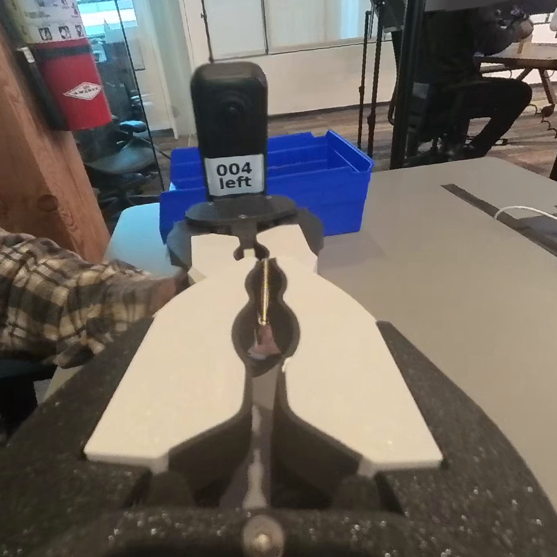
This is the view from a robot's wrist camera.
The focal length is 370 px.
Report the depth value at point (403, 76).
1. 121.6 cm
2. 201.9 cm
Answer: 1.
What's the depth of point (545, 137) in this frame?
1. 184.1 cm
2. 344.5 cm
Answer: 2.
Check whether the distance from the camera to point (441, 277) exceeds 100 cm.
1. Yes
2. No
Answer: 2.
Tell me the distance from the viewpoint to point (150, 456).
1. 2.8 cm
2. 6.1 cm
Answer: 2.
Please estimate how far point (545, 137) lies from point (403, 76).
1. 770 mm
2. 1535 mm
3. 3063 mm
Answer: 3.
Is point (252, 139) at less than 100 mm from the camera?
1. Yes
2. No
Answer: 2.
